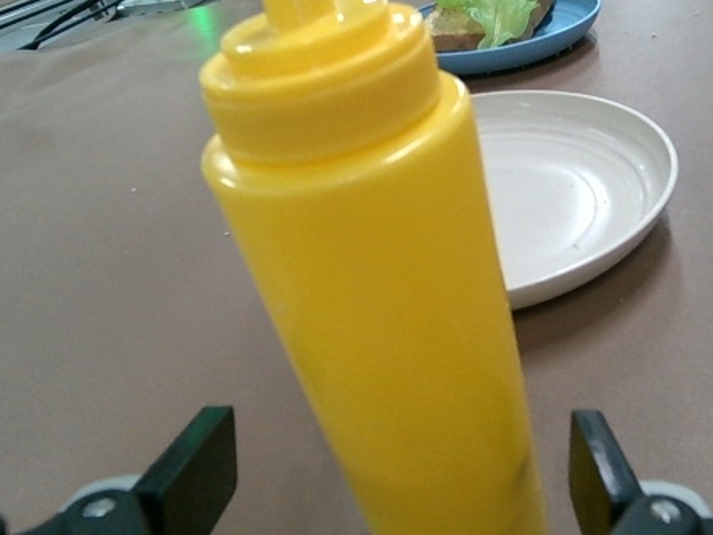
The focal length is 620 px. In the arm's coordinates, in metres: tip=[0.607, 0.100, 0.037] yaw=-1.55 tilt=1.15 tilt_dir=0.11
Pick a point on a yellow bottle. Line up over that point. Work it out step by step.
Yellow bottle: at (342, 169)
Going straight down, the gripper lands at: (407, 426)
Offset right in the picture ≈ 0.012 m (measured in the arm's xy plane; from this camera angle, the point appears left of the landing spot)
Offset up in the picture ≈ -0.028 m (measured in the arm's xy plane; from this camera angle, the point appears above the landing spot)
Picture right, in the arm's axes = (cos(yaw), sin(yaw)) = (cos(-1.55), sin(-1.55)) = (0.021, -1.000)
Picture up, in the arm's axes = (-sin(yaw), cos(yaw)) = (1.000, 0.021)
Move = offset right × picture right + offset up × picture up = 0.012 × (0.021, -1.000) + (-0.028) × (1.000, 0.021) = (-0.028, -0.013) m
New position = tip + move = (0.607, 0.100) + (-0.028, -0.013) = (0.579, 0.087) m
Distance to move = √((-0.028)² + (-0.013)²) = 0.031 m
Lined up before the move (within 0.02 m)? 0.031 ≥ 0.02, so no
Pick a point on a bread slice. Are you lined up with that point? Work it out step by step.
Bread slice: at (453, 29)
Going straight down, the gripper lands at: (407, 426)
Offset right in the picture ≈ 0.016 m
Offset up in the picture ≈ 0.434 m
Picture right, in the arm's axes = (cos(yaw), sin(yaw)) = (cos(-1.55), sin(-1.55)) = (0.021, -1.000)
Picture up, in the arm's axes = (-sin(yaw), cos(yaw)) = (1.000, 0.021)
Move = offset right × picture right + offset up × picture up = 0.016 × (0.021, -1.000) + 0.434 × (1.000, 0.021) = (0.434, -0.007) m
New position = tip + move = (0.607, 0.100) + (0.434, -0.007) = (1.041, 0.093) m
Distance to move = √(0.434² + (-0.007)²) = 0.434 m
Lined up (within 0.02 m)? 0.434 ≥ 0.02, so no
